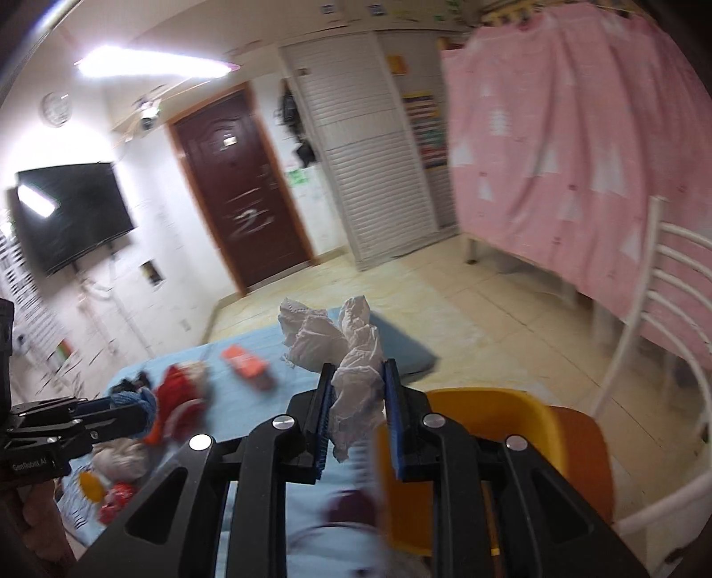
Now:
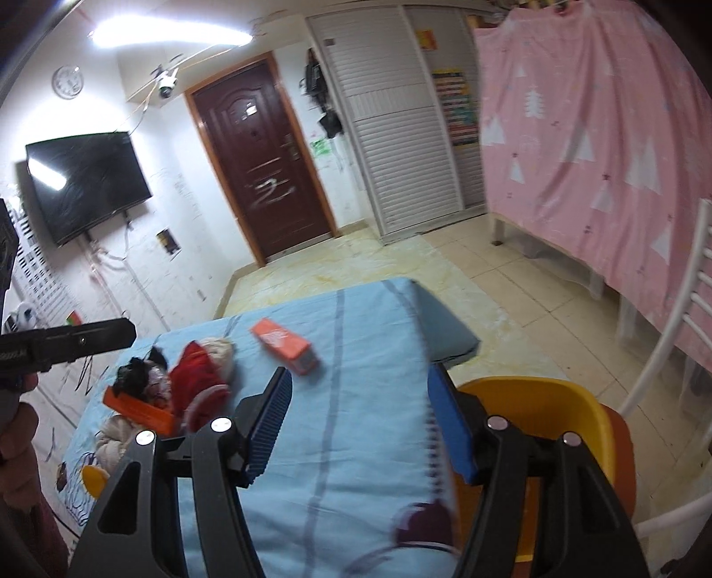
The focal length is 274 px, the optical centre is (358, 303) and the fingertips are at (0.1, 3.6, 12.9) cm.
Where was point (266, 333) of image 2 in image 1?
[236, 356]
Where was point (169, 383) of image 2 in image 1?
[155, 399]
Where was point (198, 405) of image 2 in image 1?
[177, 418]
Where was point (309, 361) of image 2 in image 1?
[268, 379]
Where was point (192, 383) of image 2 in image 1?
[172, 400]
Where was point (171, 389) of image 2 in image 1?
[157, 405]
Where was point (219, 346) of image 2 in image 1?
[194, 369]
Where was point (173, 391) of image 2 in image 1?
[158, 406]
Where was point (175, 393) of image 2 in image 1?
[159, 408]
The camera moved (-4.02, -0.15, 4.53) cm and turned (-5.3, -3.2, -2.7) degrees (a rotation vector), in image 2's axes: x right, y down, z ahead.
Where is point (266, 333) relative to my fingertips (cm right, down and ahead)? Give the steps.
In image 1: (236, 356)
Lens distortion: too large to triangulate
Estimated depth: about 27.4 cm
Right of the camera: about -9.5 cm
Down from the camera: about 3.1 cm
Offset = (right, down, depth) - fingertips = (-9.5, 3.1, 27.4) - (0.1, 3.6, 12.9) = (-9.6, -0.5, 14.5) cm
Between the fingers? no
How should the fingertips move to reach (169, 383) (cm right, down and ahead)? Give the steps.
In image 1: (155, 399)
Lens distortion: too large to triangulate
Estimated depth: about 21.7 cm
Right of the camera: about -18.8 cm
Down from the camera: about 8.0 cm
Offset = (right, down, depth) - fingertips = (-18.8, 8.0, 21.7) - (0.1, 3.6, 12.9) = (-18.9, 4.4, 8.8) cm
Between the fingers? no
